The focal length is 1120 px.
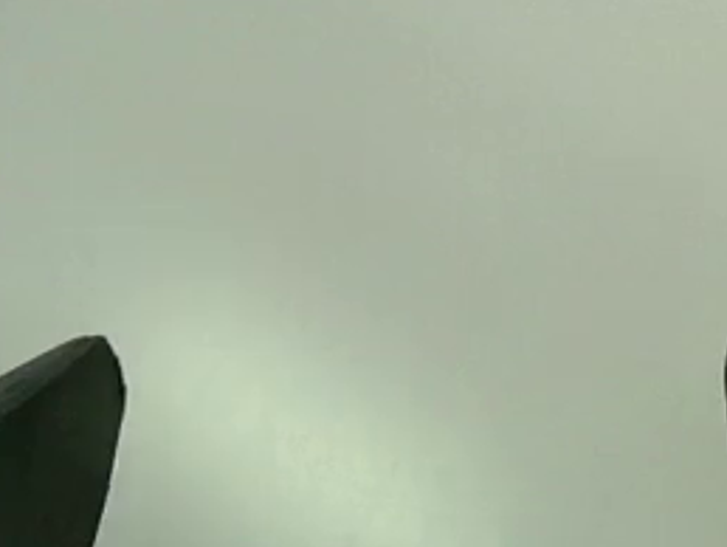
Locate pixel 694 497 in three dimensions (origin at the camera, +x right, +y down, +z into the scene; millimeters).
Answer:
(137, 92, 454)

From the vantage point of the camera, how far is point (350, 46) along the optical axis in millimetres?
556

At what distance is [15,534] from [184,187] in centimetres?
42.7

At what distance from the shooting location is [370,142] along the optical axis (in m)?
0.535

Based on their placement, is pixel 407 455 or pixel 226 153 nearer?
pixel 407 455

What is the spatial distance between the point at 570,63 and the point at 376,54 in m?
0.097

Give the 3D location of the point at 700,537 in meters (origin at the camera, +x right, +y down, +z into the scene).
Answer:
(0.137, 0.107, 0.448)

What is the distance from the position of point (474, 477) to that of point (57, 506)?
0.353 m

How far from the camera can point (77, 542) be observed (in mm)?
138

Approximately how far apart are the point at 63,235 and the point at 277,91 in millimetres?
122

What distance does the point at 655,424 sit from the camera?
0.468 meters

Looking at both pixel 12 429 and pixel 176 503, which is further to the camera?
pixel 176 503

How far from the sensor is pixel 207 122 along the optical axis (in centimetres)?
55.0

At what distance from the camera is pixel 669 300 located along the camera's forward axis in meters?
0.487

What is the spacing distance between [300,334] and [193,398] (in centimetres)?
5.4

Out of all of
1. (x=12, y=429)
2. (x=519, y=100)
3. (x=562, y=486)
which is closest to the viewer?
(x=12, y=429)

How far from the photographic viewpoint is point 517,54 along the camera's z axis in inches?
21.38

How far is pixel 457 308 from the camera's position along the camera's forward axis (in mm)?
497

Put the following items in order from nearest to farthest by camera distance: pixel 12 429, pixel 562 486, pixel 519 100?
pixel 12 429
pixel 562 486
pixel 519 100

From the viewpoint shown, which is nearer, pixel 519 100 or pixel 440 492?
pixel 440 492

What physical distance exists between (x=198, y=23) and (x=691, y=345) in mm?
293

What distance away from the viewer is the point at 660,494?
0.456 meters

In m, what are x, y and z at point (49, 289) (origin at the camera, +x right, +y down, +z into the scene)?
(-0.143, 0.006, 0.527)
